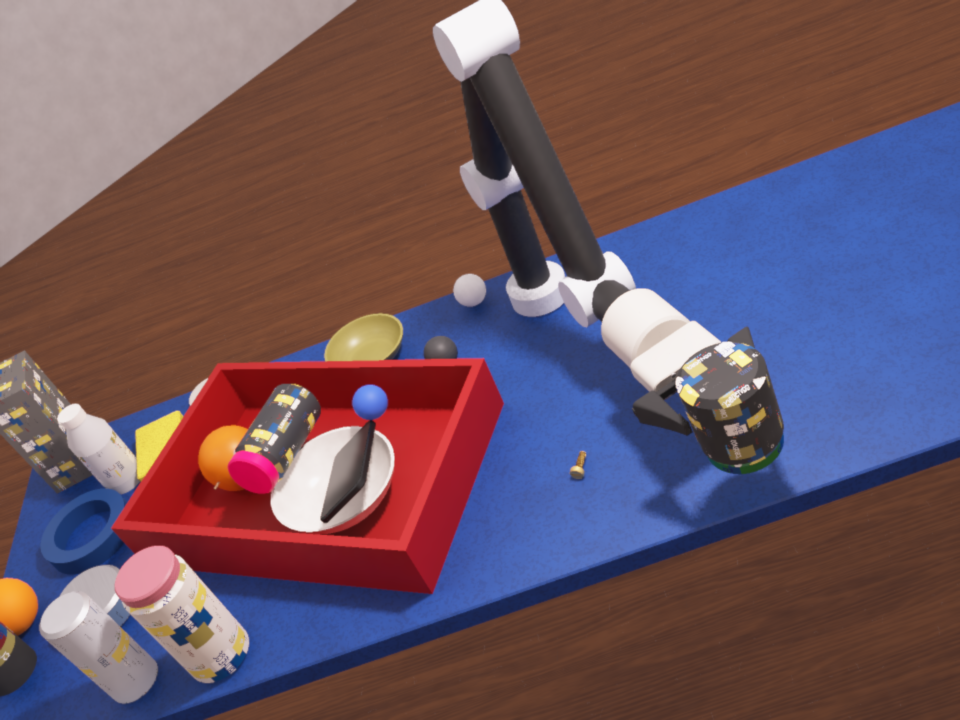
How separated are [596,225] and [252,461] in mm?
1747

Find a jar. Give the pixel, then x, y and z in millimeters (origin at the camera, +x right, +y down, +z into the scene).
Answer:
[274,438], at (-228, 87, 1094)

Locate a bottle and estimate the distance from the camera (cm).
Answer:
(99, 449), 122.0 cm

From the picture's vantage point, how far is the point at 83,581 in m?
1.12

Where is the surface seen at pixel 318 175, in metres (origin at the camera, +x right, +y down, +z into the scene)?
(-0.554, -0.633, 3.386)

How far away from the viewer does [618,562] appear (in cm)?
95.8

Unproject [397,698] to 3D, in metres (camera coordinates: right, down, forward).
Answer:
(-0.151, 0.618, 1.803)

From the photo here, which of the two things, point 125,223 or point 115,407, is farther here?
point 125,223

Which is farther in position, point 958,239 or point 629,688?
point 629,688

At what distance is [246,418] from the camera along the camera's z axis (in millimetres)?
1292

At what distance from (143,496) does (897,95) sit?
2.29 m

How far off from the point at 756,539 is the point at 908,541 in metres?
0.26

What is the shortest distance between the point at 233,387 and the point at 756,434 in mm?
709

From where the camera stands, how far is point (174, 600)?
0.92 metres

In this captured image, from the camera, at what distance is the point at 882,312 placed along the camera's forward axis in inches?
42.14

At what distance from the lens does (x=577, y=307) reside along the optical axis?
1053 millimetres

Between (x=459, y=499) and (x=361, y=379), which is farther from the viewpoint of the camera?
(x=361, y=379)

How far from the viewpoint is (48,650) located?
3.640ft

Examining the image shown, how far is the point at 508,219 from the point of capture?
117.0 cm
